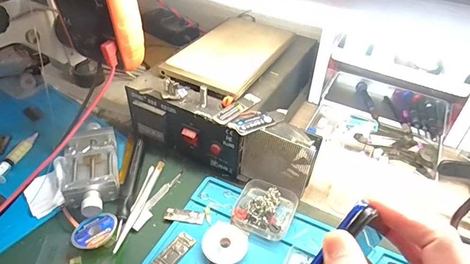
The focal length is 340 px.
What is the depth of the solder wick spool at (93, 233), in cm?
35.2
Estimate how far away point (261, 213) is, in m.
0.364
